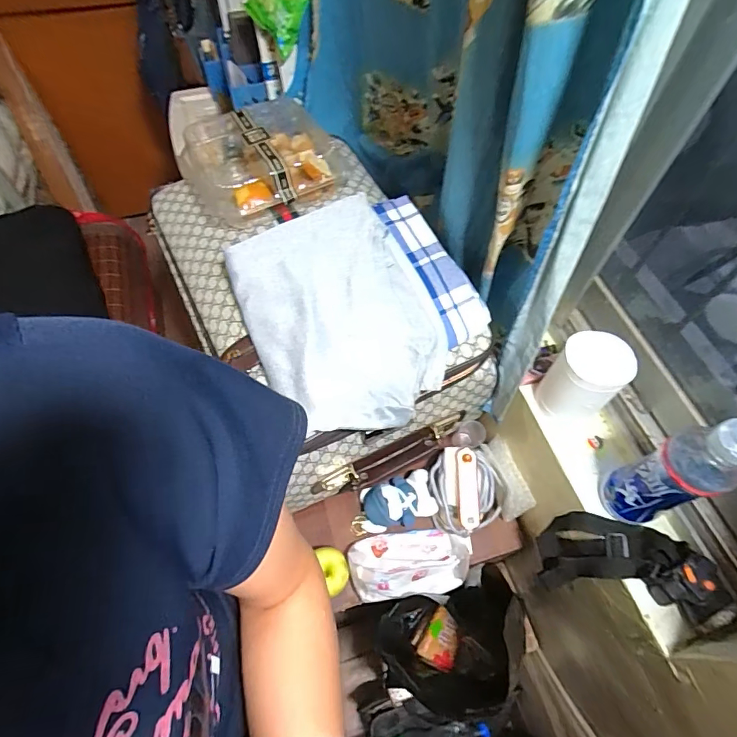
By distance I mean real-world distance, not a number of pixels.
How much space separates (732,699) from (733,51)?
58.7cm

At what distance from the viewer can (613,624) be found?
0.583 metres

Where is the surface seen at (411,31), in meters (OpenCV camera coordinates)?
(0.068, -0.531, 0.713)

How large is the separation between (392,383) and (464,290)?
17.1cm

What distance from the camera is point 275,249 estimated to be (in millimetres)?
616

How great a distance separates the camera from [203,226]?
723 mm

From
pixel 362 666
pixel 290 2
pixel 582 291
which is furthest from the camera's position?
pixel 362 666

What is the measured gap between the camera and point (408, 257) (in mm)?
639

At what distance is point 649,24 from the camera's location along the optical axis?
1.081 feet

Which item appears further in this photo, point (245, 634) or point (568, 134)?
point (568, 134)

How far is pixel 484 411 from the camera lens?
2.567 feet

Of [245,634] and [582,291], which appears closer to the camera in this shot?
[245,634]

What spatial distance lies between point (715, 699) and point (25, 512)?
2.077ft

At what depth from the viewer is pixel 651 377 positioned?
62.3cm

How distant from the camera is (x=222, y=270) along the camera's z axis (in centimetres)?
67.3

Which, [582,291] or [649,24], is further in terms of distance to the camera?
[582,291]

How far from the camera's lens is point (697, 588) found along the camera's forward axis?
499 millimetres

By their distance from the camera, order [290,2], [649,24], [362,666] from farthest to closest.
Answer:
[362,666], [290,2], [649,24]

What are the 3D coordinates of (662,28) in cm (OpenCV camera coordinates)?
(21.6, -25.0, 33.1)

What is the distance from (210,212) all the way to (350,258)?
0.274 m

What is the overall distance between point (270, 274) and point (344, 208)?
14.5 cm

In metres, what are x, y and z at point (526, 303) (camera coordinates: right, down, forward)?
(0.203, -0.083, 0.580)

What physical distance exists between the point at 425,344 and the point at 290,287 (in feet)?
0.638
